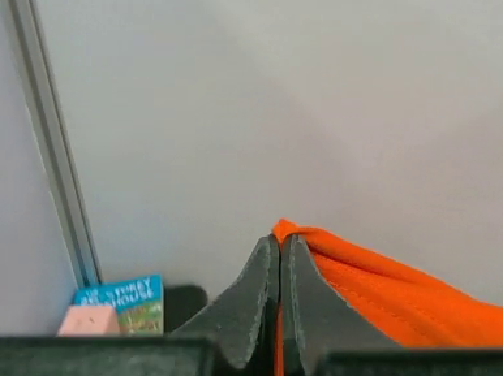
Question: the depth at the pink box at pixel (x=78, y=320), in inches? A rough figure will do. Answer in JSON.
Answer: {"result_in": 25}

